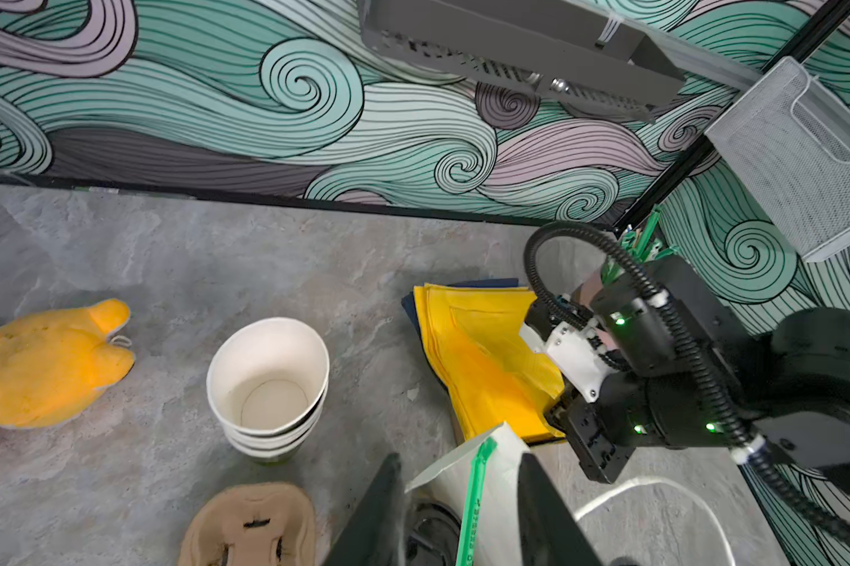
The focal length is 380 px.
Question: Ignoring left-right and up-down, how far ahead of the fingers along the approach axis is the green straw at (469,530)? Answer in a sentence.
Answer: Depth-wise, along the approach, the green straw at (469,530) lies in front of the fingers by 4.3 inches.

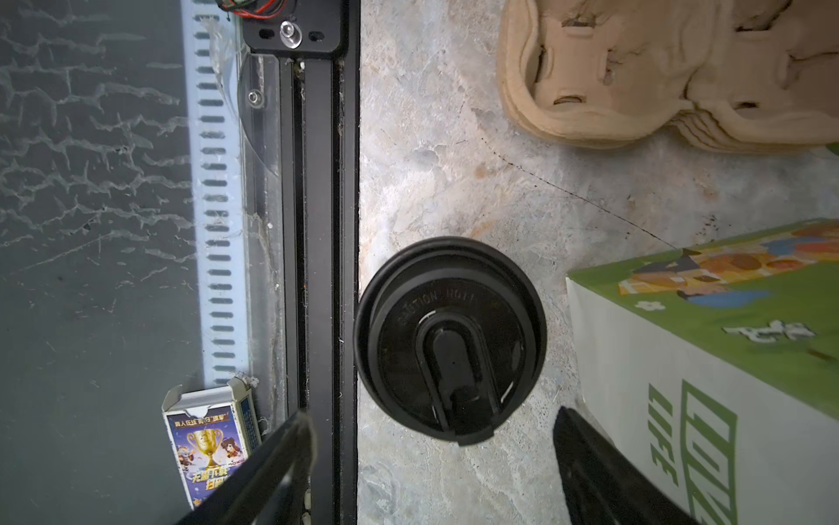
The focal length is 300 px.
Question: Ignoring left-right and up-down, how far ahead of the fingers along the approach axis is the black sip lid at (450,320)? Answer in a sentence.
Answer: Depth-wise, along the approach, the black sip lid at (450,320) lies in front of the fingers by 1.4 inches.

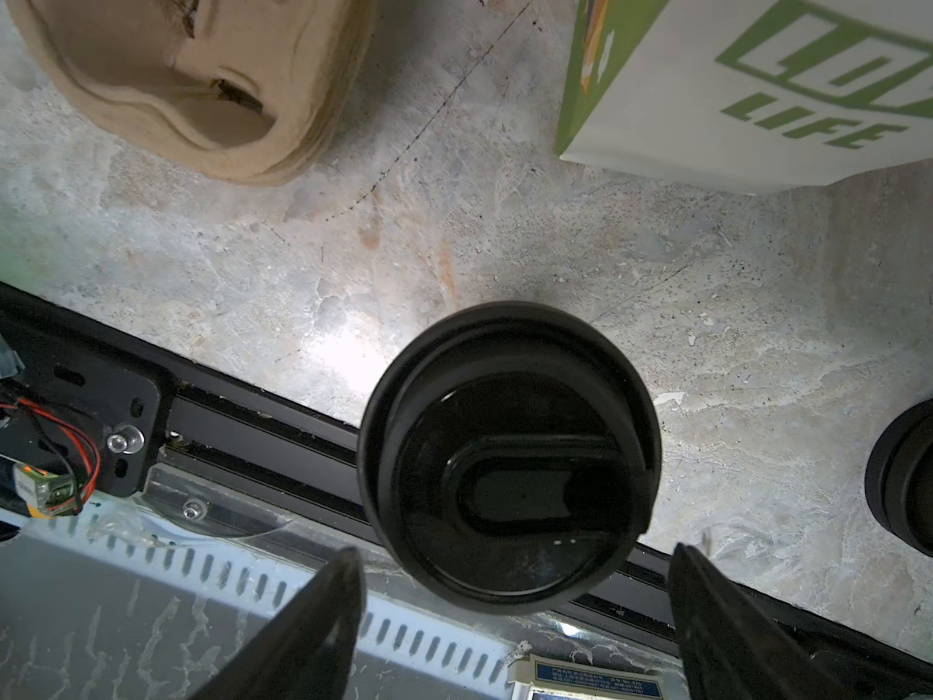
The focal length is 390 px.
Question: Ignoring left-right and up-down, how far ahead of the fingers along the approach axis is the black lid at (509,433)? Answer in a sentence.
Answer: Depth-wise, along the approach, the black lid at (509,433) lies in front of the fingers by 0.7 inches.

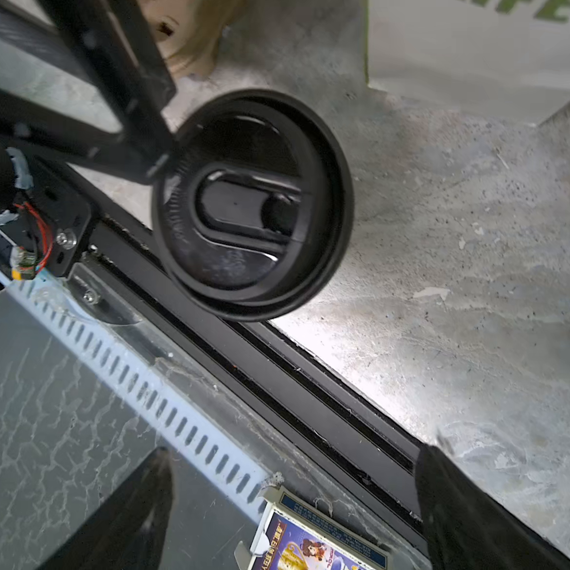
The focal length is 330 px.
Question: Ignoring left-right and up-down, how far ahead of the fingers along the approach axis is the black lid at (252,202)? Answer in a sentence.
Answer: Depth-wise, along the approach, the black lid at (252,202) lies in front of the fingers by 2.3 inches.

